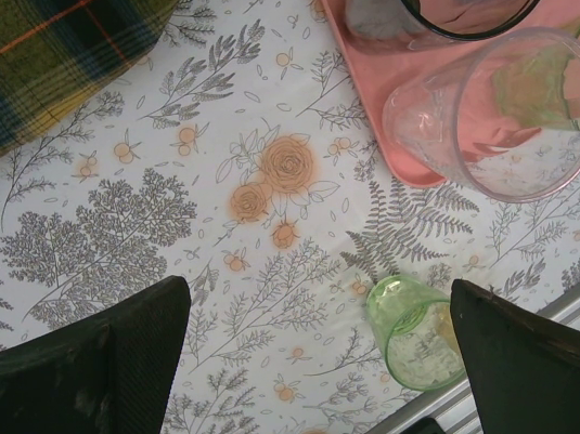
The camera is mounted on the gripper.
I want to know the distance between the gripper fingertips and the plaid cloth at (x=54, y=35). Give it in cm. Tell me briefly.
Measured at the fingertips, my distance to the plaid cloth at (x=54, y=35) is 23.2 cm.
